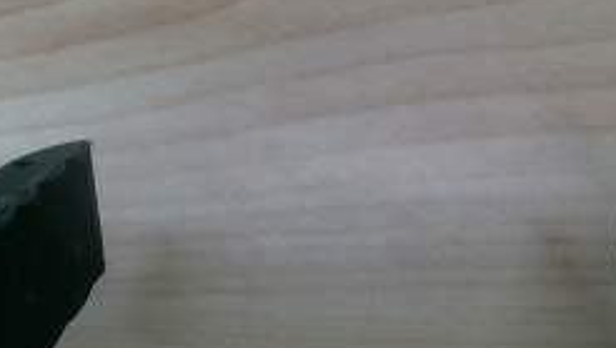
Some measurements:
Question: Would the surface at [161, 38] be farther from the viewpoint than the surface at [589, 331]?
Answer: yes

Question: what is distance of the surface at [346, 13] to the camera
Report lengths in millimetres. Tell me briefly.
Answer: Estimated at 126 millimetres.

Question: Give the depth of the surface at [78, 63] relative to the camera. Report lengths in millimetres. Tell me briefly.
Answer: The surface at [78, 63] sits about 123 millimetres away.

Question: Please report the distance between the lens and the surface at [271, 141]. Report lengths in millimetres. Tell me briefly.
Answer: The depth is 117 millimetres.

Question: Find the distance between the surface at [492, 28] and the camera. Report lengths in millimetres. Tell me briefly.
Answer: Around 124 millimetres.

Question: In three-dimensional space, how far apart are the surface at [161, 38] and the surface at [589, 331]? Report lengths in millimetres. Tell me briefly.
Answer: Roughly 108 millimetres.

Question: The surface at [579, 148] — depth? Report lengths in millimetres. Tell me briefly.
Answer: About 114 millimetres from the camera.

